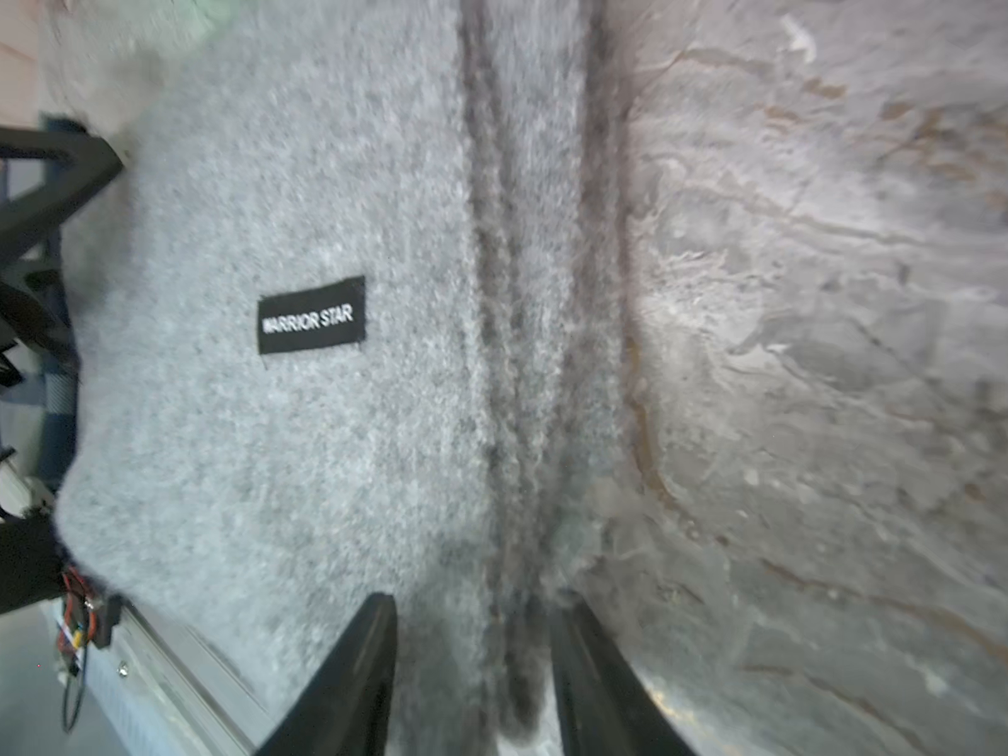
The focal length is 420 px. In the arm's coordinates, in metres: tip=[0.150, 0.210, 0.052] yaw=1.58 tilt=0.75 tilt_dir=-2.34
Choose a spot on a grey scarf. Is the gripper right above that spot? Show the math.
Grey scarf: at (290, 472)
Spot straight below the gripper: (497, 607)
Offset right in the image ~ -0.066 m
Offset up in the image ~ 0.024 m
Image right, in the arm's axes = (cos(yaw), sin(yaw)) = (cos(1.58), sin(1.58)) = (-0.009, 1.000)
Image up, in the arm's axes = (-sin(yaw), cos(yaw)) = (-1.000, -0.009)
Move = offset right * image right + offset up * image up = -0.066 * (-0.009, 1.000) + 0.024 * (-1.000, -0.009) = (-0.023, -0.066) m
Target = tip + move = (0.150, 0.210) + (-0.023, -0.066) = (0.127, 0.144) m
Length of the move = sqrt((-0.023)**2 + (-0.066)**2) = 0.070 m
Lined up (within 0.02 m)? 0.070 >= 0.02, so no
